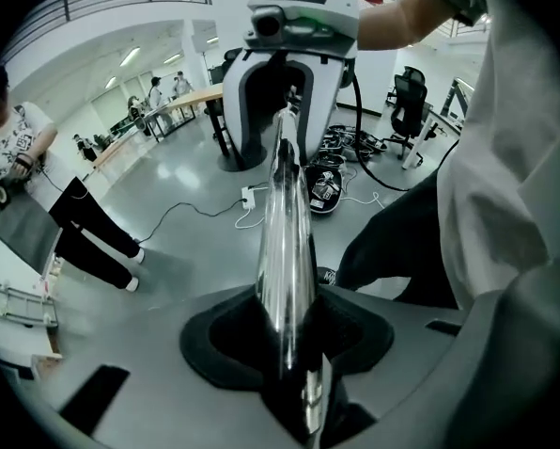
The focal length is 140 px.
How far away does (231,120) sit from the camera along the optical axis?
0.351ft

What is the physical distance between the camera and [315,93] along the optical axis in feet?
0.265

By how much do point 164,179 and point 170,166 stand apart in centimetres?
28.8

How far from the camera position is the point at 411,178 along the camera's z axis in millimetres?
1267

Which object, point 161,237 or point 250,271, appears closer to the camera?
point 250,271

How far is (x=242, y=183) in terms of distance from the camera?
1273 mm

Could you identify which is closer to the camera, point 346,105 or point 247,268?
point 247,268

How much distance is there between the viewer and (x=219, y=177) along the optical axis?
1.341 meters

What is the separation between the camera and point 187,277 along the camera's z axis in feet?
2.792

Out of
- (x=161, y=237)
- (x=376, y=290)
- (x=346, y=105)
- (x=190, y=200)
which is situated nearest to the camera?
(x=376, y=290)

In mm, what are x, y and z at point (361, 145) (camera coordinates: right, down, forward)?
(979, -943, 1413)

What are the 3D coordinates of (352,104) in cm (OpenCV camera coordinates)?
(161.5, -266.0, 231.0)

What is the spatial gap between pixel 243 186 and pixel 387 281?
4.416 feet

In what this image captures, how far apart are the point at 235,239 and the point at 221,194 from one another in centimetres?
49.2

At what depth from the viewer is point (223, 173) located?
1.366 m

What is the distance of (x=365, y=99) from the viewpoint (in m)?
2.136

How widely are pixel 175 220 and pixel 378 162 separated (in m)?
2.236
